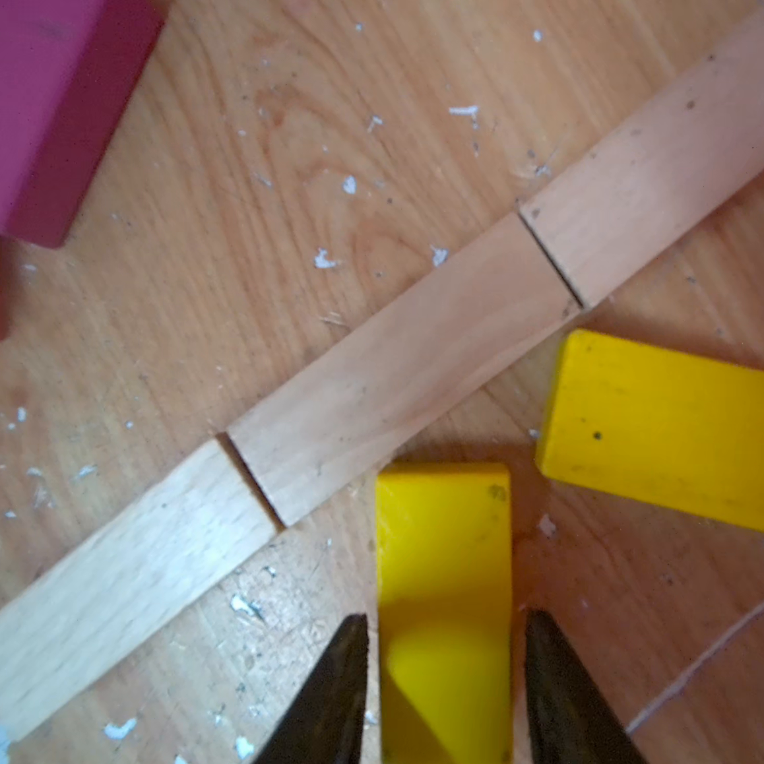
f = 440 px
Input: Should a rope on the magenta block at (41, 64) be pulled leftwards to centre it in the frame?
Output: no
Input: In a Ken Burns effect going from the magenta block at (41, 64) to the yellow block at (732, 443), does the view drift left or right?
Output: right
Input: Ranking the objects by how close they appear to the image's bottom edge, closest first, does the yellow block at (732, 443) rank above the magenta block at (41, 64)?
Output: yes
